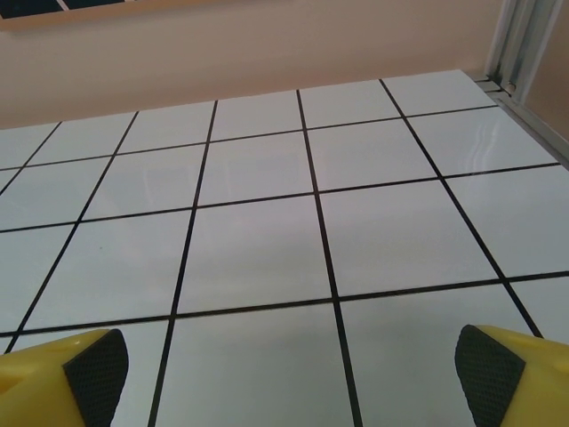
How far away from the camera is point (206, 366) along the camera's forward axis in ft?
0.628

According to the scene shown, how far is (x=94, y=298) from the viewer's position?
233mm

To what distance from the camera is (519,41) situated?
0.393m

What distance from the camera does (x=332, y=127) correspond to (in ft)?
1.167

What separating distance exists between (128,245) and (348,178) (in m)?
0.182

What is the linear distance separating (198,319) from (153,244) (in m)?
0.080

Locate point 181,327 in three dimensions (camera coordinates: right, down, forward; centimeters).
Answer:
(-6.2, 6.6, 21.0)

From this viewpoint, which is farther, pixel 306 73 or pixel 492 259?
pixel 306 73

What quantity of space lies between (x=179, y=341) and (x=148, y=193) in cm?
15.3

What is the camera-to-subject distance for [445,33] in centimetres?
40.7

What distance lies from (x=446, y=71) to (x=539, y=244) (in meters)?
0.278

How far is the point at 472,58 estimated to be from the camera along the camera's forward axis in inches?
16.70

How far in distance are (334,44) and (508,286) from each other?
32.9cm

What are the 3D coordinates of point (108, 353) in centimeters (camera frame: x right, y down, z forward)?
(-4.2, 3.2, 8.3)

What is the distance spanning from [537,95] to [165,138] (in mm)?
402

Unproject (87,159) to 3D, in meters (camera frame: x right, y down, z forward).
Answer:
(-0.205, -0.060, 0.363)

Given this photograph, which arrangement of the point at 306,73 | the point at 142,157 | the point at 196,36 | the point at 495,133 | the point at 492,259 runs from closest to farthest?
the point at 492,259
the point at 495,133
the point at 142,157
the point at 196,36
the point at 306,73

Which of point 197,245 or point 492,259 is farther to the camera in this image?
point 197,245

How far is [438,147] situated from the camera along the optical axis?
31.2 cm

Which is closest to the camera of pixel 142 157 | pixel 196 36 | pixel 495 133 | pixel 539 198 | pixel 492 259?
pixel 492 259

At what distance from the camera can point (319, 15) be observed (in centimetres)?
39.3

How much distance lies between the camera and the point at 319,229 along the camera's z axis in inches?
10.09

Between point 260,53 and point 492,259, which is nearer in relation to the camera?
point 492,259
